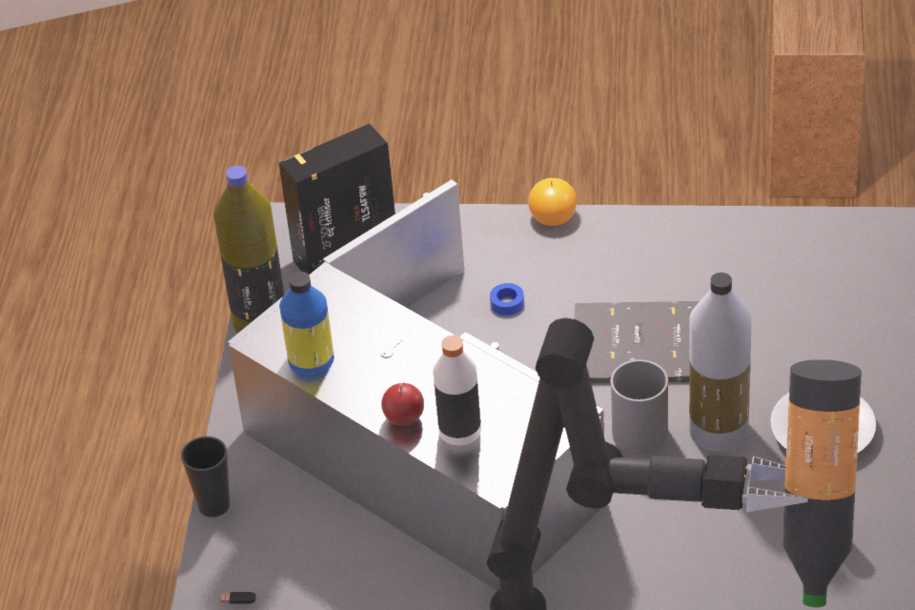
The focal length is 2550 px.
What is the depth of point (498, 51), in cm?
577.9
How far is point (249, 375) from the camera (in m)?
3.721
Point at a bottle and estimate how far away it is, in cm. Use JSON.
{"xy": [306, 327], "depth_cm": 358.6}
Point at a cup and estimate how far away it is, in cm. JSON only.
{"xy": [208, 474], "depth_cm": 364.8}
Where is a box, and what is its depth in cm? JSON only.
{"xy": [335, 193], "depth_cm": 398.1}
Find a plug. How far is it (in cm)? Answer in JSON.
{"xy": [238, 598], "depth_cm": 360.4}
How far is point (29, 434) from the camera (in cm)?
501.7
